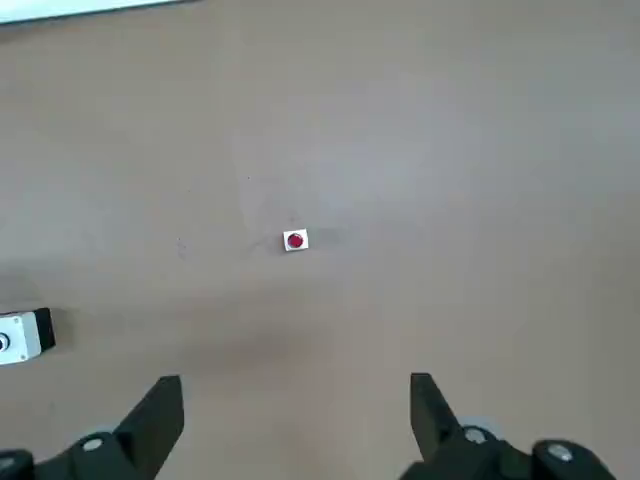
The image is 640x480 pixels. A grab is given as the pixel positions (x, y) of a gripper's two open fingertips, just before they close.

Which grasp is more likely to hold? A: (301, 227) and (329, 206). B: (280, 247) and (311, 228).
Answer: B

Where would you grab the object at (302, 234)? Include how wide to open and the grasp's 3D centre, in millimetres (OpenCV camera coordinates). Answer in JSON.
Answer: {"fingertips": [[295, 224], [297, 254]], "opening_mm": 49, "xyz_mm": [-40, -4, 631]}

